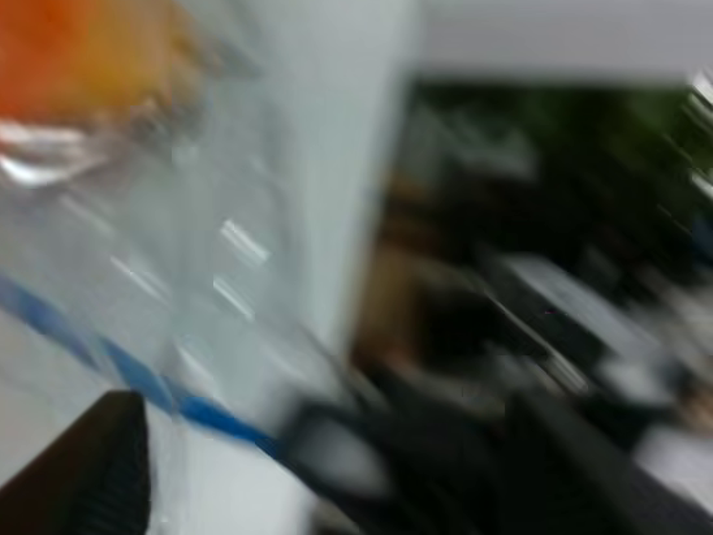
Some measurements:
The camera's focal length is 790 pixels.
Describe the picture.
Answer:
A very blurry close-up shows clear, shiny plastic with a blue line and something orange on a white surface at left, beside a dark, cluttered area at right.
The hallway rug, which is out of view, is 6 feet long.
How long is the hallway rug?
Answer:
6 feet
How long is a straight line from the fingertips to the spot at 51,319? Use a full sentence.
Answer:
The spot at 51,319 sits 0.18 m from the gripper's fingertips.
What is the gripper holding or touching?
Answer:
It seems to be touching or holding clear, shiny plastic, though the blur makes it hard to be certain.
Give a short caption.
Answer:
Blurry view of clear plastic and dark clutter
